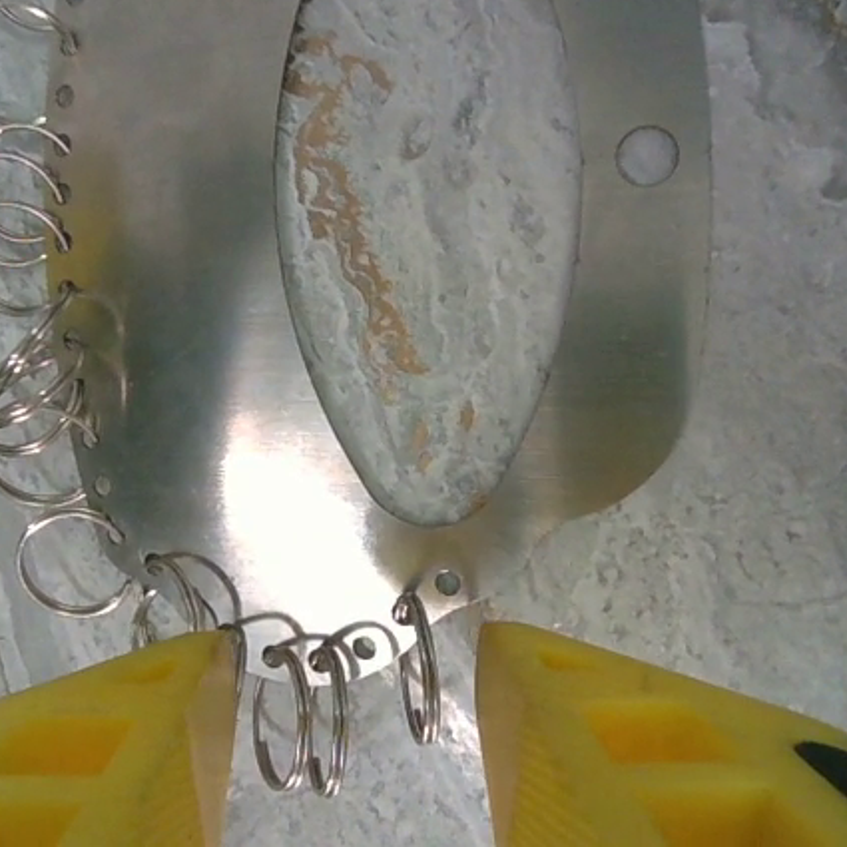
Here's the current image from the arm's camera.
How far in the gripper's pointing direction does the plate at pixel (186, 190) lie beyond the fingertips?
Counting only the direction the gripper points, the plate at pixel (186, 190) is ahead of the jaw tips by 7.8cm.
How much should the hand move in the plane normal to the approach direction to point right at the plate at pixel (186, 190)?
The in-plane displacement from the gripper axis to the plate at pixel (186, 190) amounts to 3.1cm to the left and 4.0cm up.
